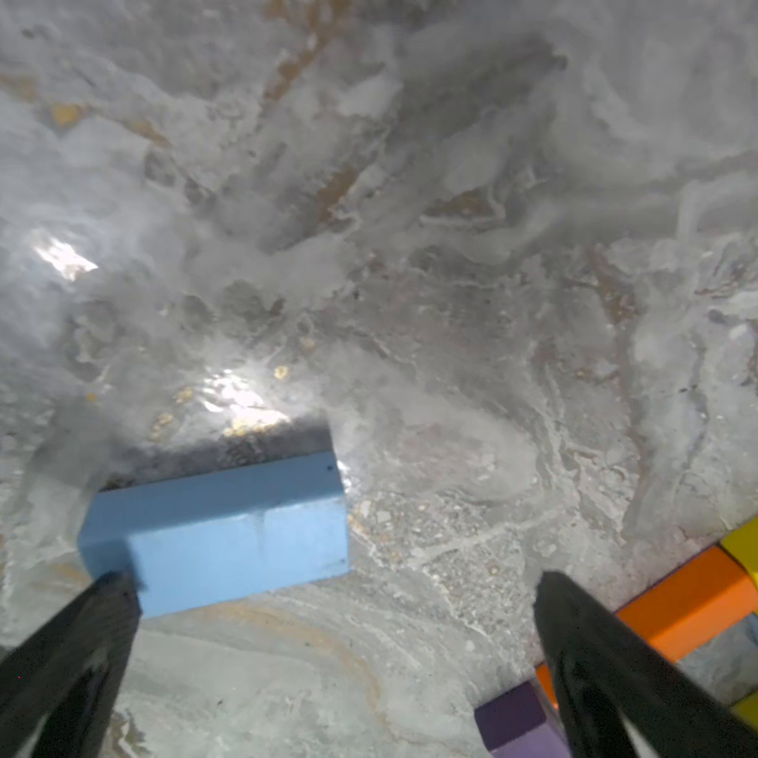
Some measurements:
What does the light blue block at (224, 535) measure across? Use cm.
3.2
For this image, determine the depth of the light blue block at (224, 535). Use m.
0.101
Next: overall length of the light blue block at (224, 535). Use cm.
6.1
